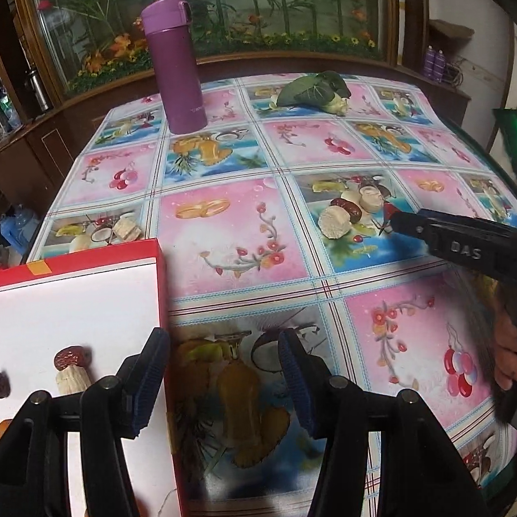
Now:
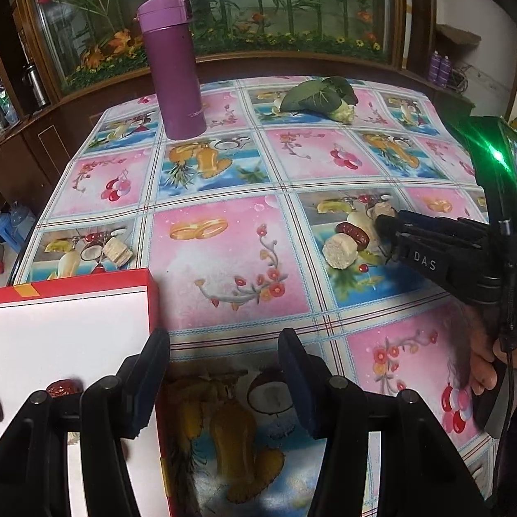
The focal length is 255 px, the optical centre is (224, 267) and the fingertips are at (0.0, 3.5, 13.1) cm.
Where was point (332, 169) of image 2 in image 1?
[327, 155]
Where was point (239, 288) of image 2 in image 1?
[241, 258]
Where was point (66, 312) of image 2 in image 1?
[77, 287]
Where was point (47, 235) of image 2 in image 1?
[58, 222]
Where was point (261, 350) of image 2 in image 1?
[263, 312]
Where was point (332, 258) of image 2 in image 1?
[327, 229]
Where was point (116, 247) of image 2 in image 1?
[126, 225]
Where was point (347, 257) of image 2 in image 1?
[341, 227]
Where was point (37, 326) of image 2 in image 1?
[48, 302]
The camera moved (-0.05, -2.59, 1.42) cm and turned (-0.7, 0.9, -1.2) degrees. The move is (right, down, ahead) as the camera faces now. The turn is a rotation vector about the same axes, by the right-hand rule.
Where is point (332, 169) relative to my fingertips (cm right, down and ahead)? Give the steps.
Match in image 1: (327, 155)
Lens distortion: too large to triangulate
Depth by eye: about 26.5 cm
Right of the camera: about 12.8 cm
Down from the camera: about -11.5 cm
Offset = (right, down, depth) - fingertips = (12.8, -11.5, 26.5) - (0.0, 3.5, 13.1) = (12.8, -15.0, 13.4) cm
Between the fingers? no
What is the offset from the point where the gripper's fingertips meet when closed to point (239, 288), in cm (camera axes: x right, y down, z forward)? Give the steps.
Match in image 1: (241, 258)
Lens distortion: small
Corrected for the turn = (241, 258) rotated by (0.7, -0.9, 1.2) degrees = (237, 255)
Shift in y = 255 - 288 = -33 px
Pixels from centre = 255 - 267 = -12 px
Depth = (focal length * move down - pixels from centre * move ahead) / shift = (255 * (-2.59) - (-12) * 1.42) / (-33) = (-660.45 - (-17.04)) / (-33) = -643.41 / (-33) = 19.5 cm
Right of the camera = (x - centre x) * depth / focal length = (239 - 224) * 19.5 / 255 = 1.1 cm
Down from the camera = (y - centre y) * depth / focal length = (288 - 267) * 19.5 / 255 = 1.6 cm
Offset = (right, down, depth) - fingertips = (1.1, 1.6, 19.5) - (0.0, 3.5, 13.1) = (1.1, -1.9, 6.4) cm
Between the fingers? no
